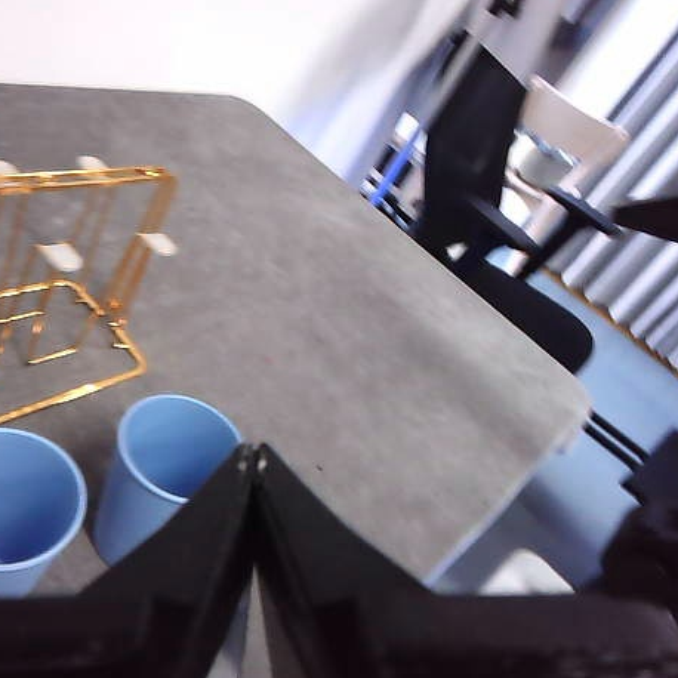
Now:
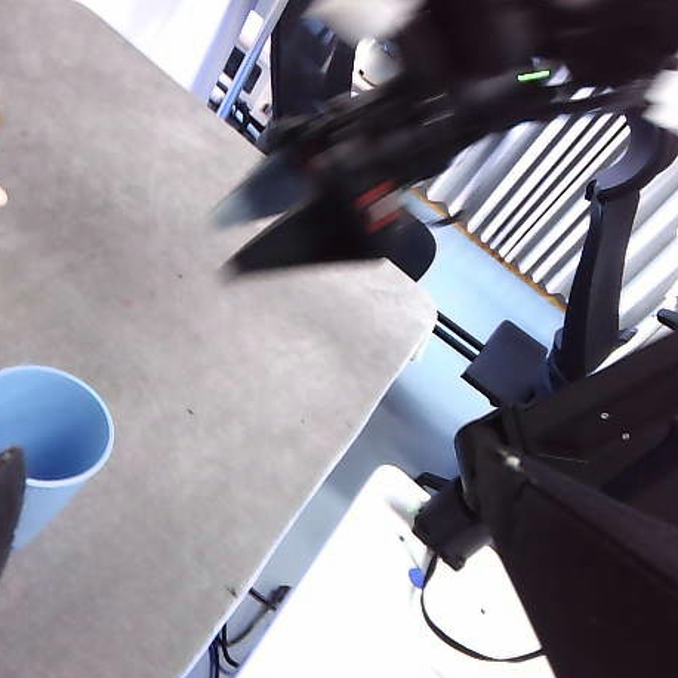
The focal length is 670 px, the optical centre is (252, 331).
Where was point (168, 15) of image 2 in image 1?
[326, 114]
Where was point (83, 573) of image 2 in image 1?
hidden
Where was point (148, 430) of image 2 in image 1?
hidden
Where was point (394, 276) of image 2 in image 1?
[543, 360]
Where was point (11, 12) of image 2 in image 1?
[188, 109]
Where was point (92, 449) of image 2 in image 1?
hidden
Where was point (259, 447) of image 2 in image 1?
[388, 513]
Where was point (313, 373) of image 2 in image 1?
[449, 448]
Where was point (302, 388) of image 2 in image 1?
[437, 461]
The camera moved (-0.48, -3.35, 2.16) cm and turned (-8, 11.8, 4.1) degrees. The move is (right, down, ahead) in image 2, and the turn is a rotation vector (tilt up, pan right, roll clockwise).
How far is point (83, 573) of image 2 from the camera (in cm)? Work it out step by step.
Match in image 1: hidden, so can't triangulate
Estimated depth: about 45.1 cm
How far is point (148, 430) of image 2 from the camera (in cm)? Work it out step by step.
Match in image 1: hidden, so can't triangulate
Estimated depth: about 56.0 cm
